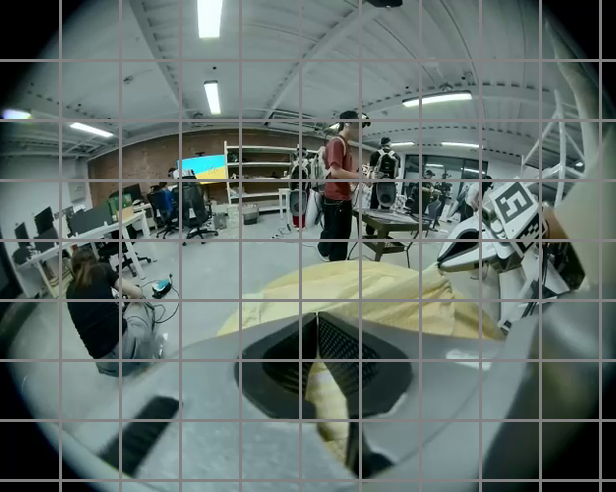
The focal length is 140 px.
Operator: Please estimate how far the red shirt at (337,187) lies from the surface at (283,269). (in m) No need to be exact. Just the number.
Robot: 1.1
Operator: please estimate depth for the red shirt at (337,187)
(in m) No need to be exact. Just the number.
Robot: 1.3
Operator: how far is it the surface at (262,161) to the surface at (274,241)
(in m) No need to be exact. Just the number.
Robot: 2.9
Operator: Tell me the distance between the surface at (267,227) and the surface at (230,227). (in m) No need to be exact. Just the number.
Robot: 0.8
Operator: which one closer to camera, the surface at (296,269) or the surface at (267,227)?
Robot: surface at (296,269)
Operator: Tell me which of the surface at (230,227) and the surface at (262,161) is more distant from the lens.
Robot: surface at (262,161)
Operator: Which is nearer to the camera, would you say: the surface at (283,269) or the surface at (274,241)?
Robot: surface at (283,269)
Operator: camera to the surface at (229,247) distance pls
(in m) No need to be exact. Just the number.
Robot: 2.1
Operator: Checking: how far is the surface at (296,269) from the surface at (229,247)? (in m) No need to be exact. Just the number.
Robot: 1.2
